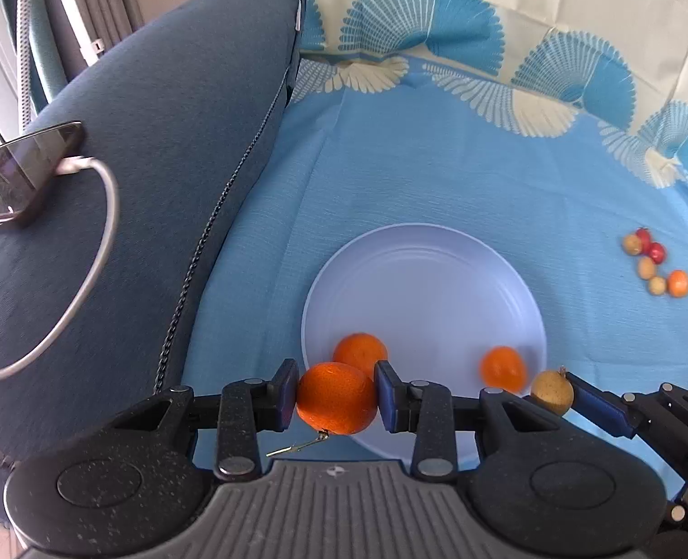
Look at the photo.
Find the real distance, not the image one, between the spot at (89, 249) and the spot at (420, 258). In m, please. Tell me briefly.
Just about 0.251 meters.
I'm checking: the spot at (397, 289) further than 0.1 meters from the camera?
Yes.
I want to know how far the spot at (236, 109) is from the camera. In m, please. Tell me briefly.
Maybe 0.285 meters.
So how far away from us is the spot at (415, 518) in this picture, in m? Tell me briefly.
Roughly 0.046 meters.
Please tell me whether the spot at (420, 258) or the spot at (89, 249) is farther from the camera. Answer in a sentence.
That's the spot at (420, 258).
Estimate how far from the lens the spot at (276, 408) is. In m, please. Tell me briefly.
Estimated at 0.097 meters.
Next, the distance between the spot at (276, 408) and the spot at (168, 188). In m, please. Answer in a sentence.
It comes to 0.186 meters.
How far is the spot at (168, 188) from where the picture was taken, in m? Answer in a sentence.
That's 0.210 meters.
